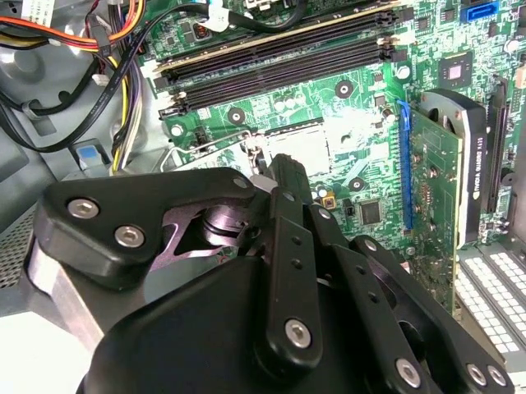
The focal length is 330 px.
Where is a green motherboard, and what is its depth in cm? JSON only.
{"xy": [329, 98], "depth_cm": 22.1}
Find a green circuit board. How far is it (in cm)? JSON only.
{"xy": [343, 139], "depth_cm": 23.6}
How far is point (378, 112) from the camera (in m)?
0.226
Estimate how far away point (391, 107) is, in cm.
22.4
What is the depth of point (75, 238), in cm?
6.5
